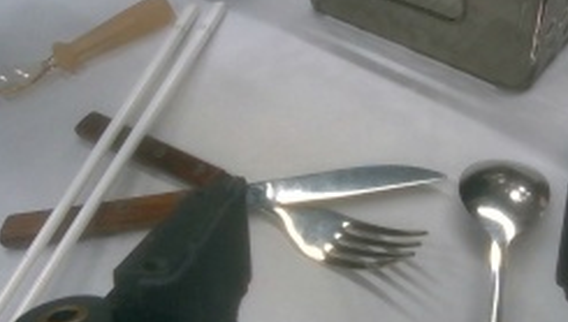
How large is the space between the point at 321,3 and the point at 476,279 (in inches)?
7.76

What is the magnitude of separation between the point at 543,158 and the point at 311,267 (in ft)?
0.373

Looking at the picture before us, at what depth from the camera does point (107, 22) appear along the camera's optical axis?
34.6 cm

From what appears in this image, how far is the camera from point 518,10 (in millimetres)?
205

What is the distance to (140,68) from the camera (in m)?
0.327

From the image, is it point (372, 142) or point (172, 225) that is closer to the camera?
point (172, 225)

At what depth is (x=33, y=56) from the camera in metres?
0.362

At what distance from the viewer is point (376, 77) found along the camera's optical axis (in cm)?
27.1

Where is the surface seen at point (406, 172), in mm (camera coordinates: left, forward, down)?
(-54, 217, 5)

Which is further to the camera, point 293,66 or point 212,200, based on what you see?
point 293,66

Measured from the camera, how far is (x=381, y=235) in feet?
0.676

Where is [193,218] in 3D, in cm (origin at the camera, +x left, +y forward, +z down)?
(1.4, 8.5, 1.0)

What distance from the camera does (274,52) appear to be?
307 mm

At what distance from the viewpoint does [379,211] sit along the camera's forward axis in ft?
0.710

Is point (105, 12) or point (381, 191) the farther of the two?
point (105, 12)

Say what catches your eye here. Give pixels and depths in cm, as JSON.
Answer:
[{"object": "fork", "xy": [344, 237], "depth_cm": 20.9}, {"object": "wood-handled knife", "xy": [351, 181], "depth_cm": 22.1}, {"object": "small tan-handled spoon", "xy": [77, 42], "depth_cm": 34.3}, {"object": "steel spoon", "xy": [499, 200], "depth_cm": 20.0}]

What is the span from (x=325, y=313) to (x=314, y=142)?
9.1cm
